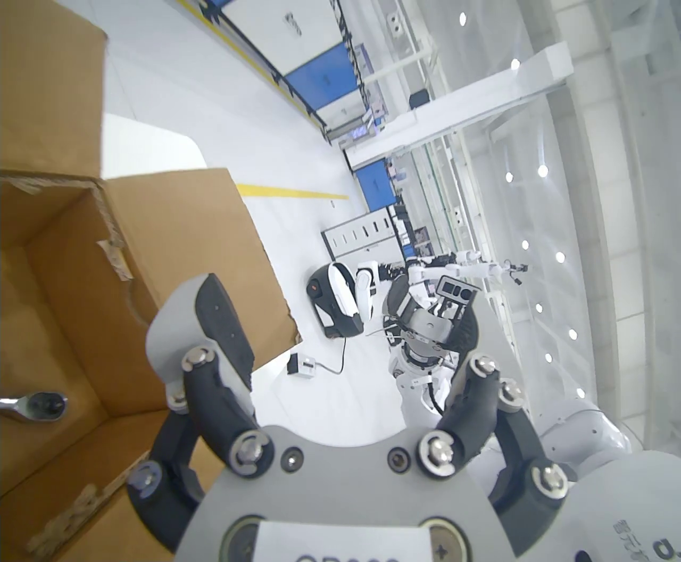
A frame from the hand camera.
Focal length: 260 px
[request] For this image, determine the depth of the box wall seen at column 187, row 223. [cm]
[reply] The depth is 25 centimeters.
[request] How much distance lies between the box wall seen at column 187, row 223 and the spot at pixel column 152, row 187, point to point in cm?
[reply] They're about 4 centimeters apart.
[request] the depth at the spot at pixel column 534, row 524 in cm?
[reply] 5 centimeters, roughly.
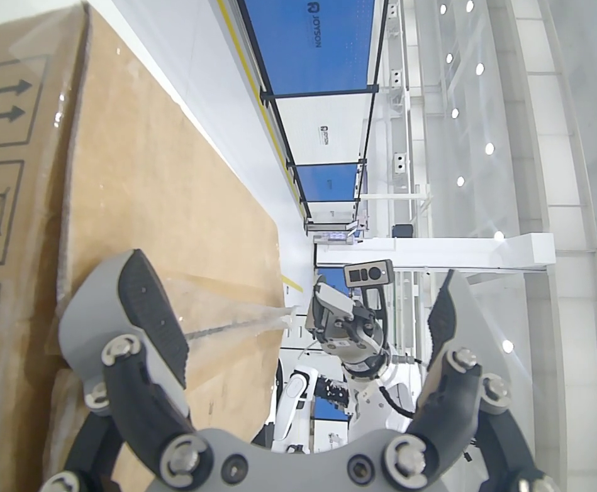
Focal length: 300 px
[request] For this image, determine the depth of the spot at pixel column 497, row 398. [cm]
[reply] The depth is 8 centimeters.
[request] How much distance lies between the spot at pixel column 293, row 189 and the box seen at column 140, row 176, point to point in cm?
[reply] They're about 468 centimeters apart.
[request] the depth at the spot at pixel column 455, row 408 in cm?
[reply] 7 centimeters, roughly.
